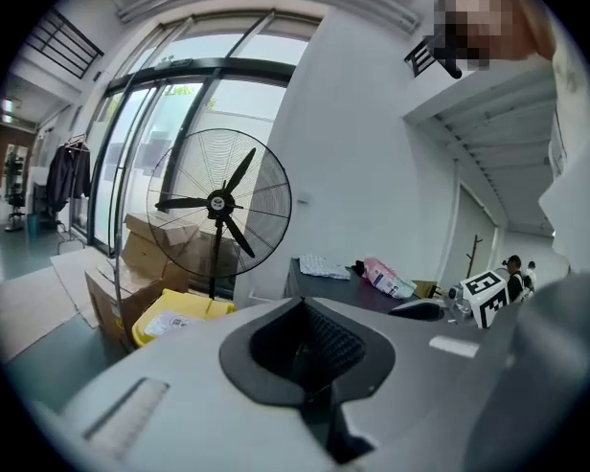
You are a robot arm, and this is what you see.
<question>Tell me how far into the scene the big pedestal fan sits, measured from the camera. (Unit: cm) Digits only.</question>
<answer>61.8</answer>
